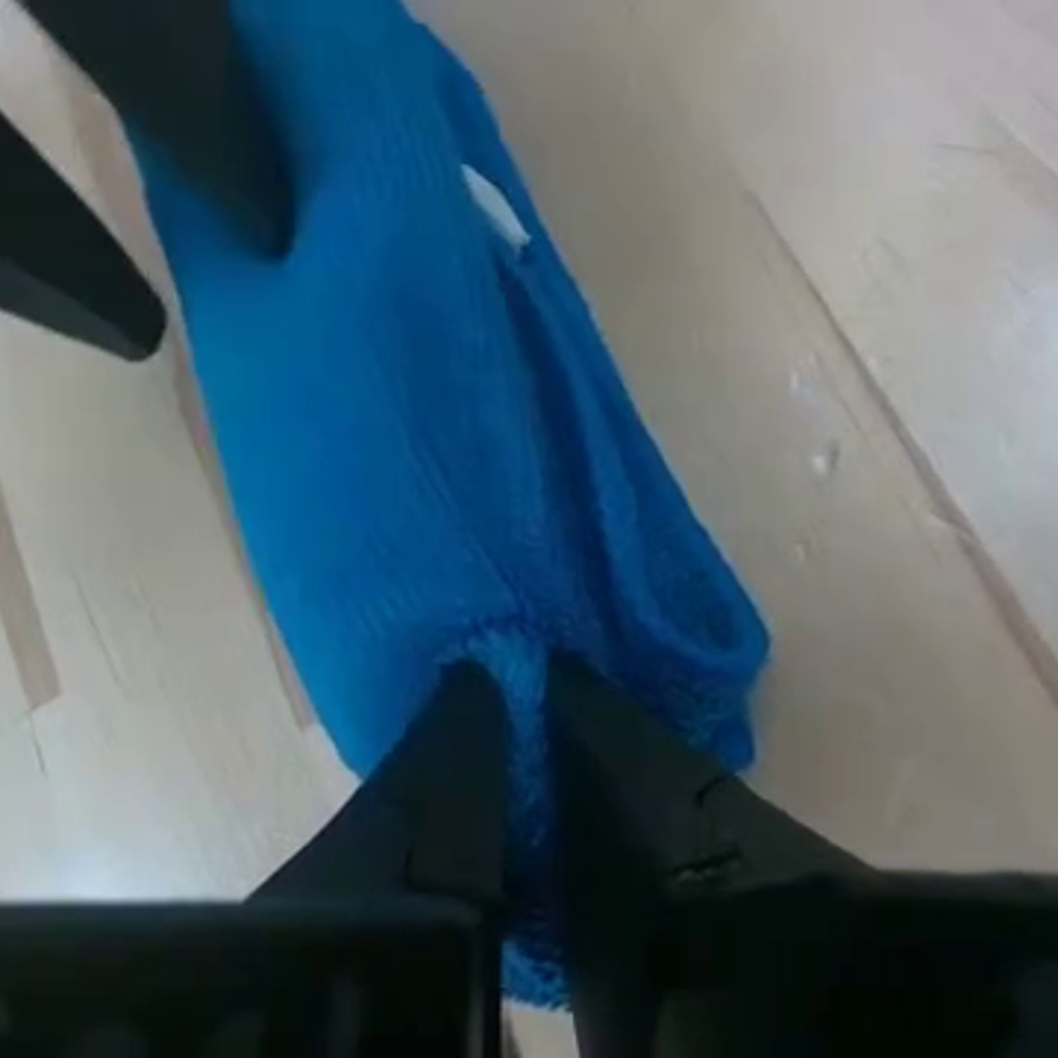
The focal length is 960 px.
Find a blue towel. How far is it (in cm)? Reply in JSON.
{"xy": [468, 518], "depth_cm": 10.1}
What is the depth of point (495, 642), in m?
0.10
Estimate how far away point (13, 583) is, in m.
0.16
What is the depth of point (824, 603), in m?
0.10
